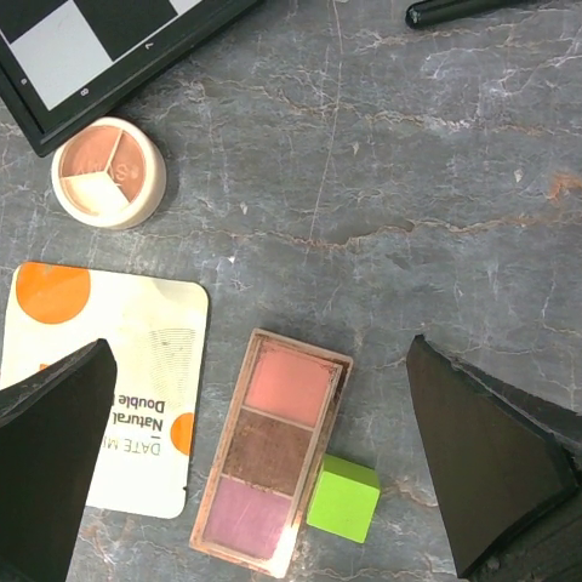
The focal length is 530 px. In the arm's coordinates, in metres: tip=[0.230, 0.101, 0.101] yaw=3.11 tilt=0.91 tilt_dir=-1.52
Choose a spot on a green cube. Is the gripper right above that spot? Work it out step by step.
Green cube: at (344, 497)
Going straight down, the gripper lands at: (283, 333)
Error right in the picture ≈ 0.027 m
Error up in the picture ≈ -0.066 m
Picture right, in the arm's axes = (cos(yaw), sin(yaw)) = (cos(3.11), sin(3.11)) = (-1.000, 0.032)
Picture up, in the arm's axes = (-sin(yaw), cos(yaw)) = (-0.032, -1.000)
Move = error right × picture right + error up × picture up = 0.027 × (-1.000, 0.032) + (-0.066) × (-0.032, -1.000) = (-0.025, 0.067) m
Goal = tip + move = (0.230, 0.101) + (-0.025, 0.067) = (0.205, 0.168) m
Length of the move = √((-0.025)² + 0.067²) = 0.072 m
Lined up (within 0.02 m)? 0.072 ≥ 0.02, so no
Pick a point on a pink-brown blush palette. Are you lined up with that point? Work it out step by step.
Pink-brown blush palette: at (275, 450)
Going straight down, the gripper lands at: (283, 333)
Error right in the picture ≈ -0.003 m
Error up in the picture ≈ -0.052 m
Picture right, in the arm's axes = (cos(yaw), sin(yaw)) = (cos(3.11), sin(3.11)) = (-1.000, 0.032)
Picture up, in the arm's axes = (-sin(yaw), cos(yaw)) = (-0.032, -1.000)
Move = error right × picture right + error up × picture up = -0.003 × (-1.000, 0.032) + (-0.052) × (-0.032, -1.000) = (0.005, 0.052) m
Goal = tip + move = (0.230, 0.101) + (0.005, 0.052) = (0.235, 0.153) m
Length of the move = √(0.005² + 0.052²) = 0.052 m
Lined up (within 0.02 m)? 0.052 ≥ 0.02, so no
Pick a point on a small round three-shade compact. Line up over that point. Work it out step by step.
Small round three-shade compact: at (108, 173)
Going straight down, the gripper lands at: (283, 333)
Error right in the picture ≈ -0.077 m
Error up in the picture ≈ 0.072 m
Picture right, in the arm's axes = (cos(yaw), sin(yaw)) = (cos(3.11), sin(3.11)) = (-1.000, 0.032)
Picture up, in the arm's axes = (-sin(yaw), cos(yaw)) = (-0.032, -1.000)
Move = error right × picture right + error up × picture up = -0.077 × (-1.000, 0.032) + 0.072 × (-0.032, -1.000) = (0.075, -0.074) m
Goal = tip + move = (0.230, 0.101) + (0.075, -0.074) = (0.305, 0.027) m
Length of the move = √(0.075² + (-0.074)²) = 0.105 m
Already lined up (within 0.02 m)? 0.105 ≥ 0.02, so no
